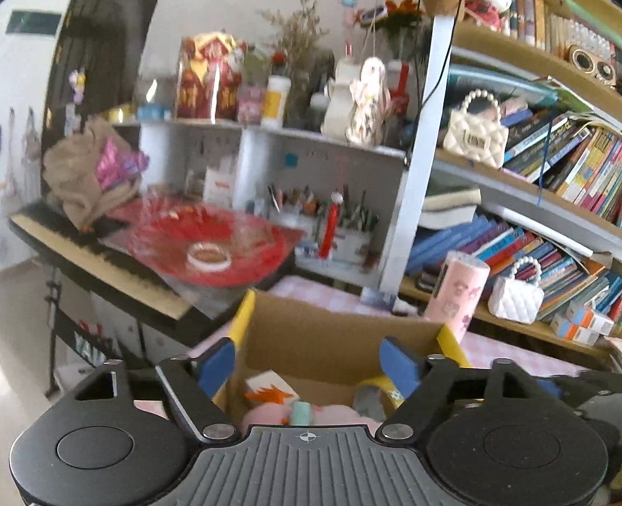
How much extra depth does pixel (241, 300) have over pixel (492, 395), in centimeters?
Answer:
40.6 cm
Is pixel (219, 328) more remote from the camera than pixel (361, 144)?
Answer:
no
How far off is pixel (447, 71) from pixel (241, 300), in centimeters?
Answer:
56.1 cm
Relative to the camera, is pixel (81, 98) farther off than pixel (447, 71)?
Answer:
yes
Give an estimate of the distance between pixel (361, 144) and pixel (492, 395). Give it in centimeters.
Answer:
55.1 cm
